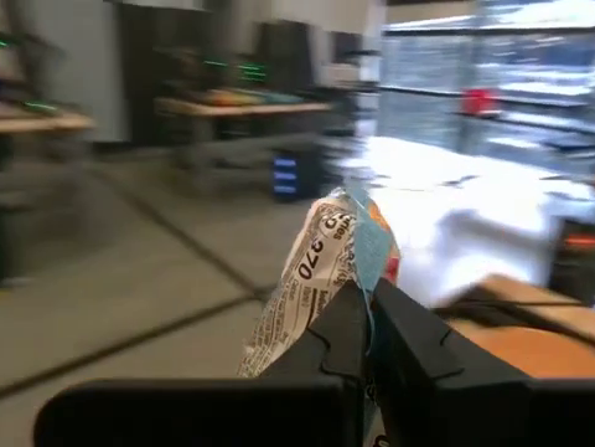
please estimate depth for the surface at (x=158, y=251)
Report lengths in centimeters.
276.3 cm

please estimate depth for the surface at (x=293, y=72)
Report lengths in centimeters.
400.7 cm

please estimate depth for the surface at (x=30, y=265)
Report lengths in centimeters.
257.0 cm

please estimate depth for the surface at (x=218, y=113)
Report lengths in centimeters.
320.6 cm

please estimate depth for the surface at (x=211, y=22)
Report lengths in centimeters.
429.1 cm

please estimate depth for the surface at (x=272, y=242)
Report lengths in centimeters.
291.8 cm

